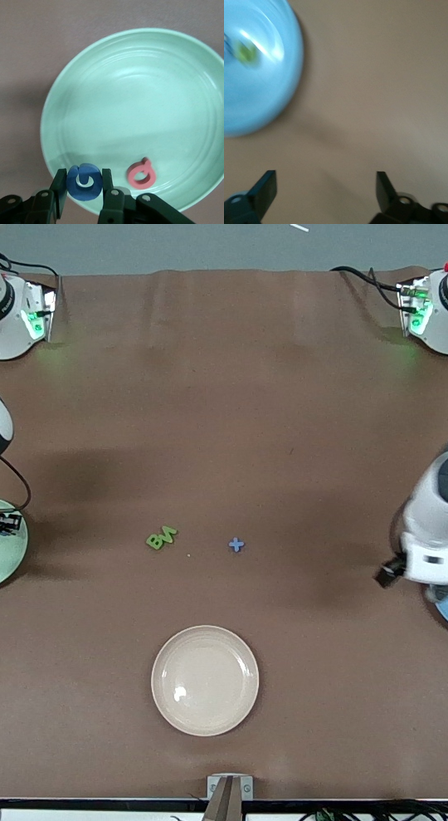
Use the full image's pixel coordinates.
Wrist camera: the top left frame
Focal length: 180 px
gripper aperture needed for the red letter seen at (142, 171)? In cm, please. A rough figure will do. Write numbers in words. Three centimetres.
Depth reading at the red letter seen at (142, 171)? In cm, please. A rough figure will do. Write numbers in words. Twenty centimetres.
depth from camera for the blue letter seen at (83, 182)
In cm, please. A rough figure will do. Write numbers in words. Fifteen centimetres.
Can you measure the red letter seen at (142, 171) to the blue letter seen at (83, 182)? In cm, please. A rough figure will do. Write numbers in words. Nine centimetres.
